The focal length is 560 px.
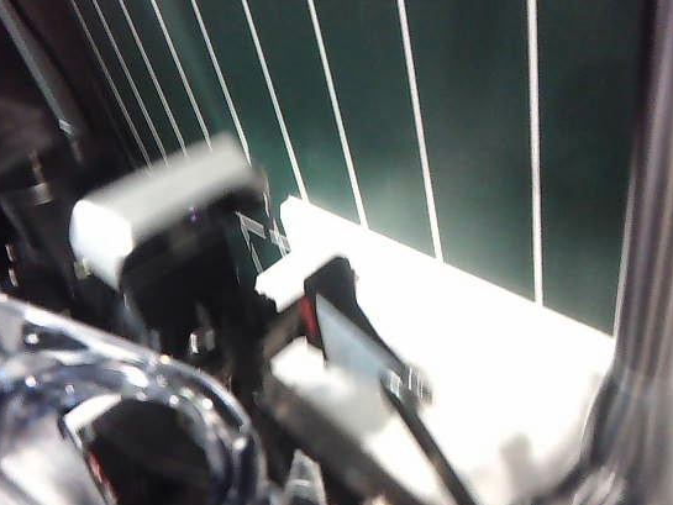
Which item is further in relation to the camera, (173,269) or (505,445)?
(505,445)

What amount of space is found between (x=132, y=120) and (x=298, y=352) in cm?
47.4

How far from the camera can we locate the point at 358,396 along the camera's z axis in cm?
40.1

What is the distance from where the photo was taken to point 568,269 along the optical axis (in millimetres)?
315

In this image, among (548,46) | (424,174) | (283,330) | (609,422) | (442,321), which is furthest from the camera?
(442,321)

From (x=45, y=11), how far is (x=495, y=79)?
0.657m

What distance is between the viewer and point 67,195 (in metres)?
0.265

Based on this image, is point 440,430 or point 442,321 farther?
point 442,321

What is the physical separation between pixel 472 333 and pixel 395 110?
16.5 cm

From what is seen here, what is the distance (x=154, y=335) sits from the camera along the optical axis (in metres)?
0.248

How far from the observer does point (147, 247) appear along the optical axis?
0.206 meters

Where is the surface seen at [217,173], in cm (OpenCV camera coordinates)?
(-4.6, -3.1, 21.7)

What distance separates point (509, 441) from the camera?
0.347m

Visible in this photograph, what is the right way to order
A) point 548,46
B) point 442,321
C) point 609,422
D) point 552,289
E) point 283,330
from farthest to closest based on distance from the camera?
point 442,321
point 552,289
point 283,330
point 548,46
point 609,422

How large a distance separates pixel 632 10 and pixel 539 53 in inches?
1.78

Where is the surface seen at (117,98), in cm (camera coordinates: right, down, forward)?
(-29.3, -20.7, 75.3)

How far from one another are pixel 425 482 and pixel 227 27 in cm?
36.1

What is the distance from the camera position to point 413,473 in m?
0.344

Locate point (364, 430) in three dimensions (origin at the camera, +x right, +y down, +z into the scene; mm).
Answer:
(19, 119, 377)

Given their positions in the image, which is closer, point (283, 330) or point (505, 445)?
point (283, 330)

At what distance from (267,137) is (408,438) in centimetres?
28.0

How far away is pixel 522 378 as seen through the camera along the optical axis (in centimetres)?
37.2

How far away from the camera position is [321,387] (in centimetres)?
41.5
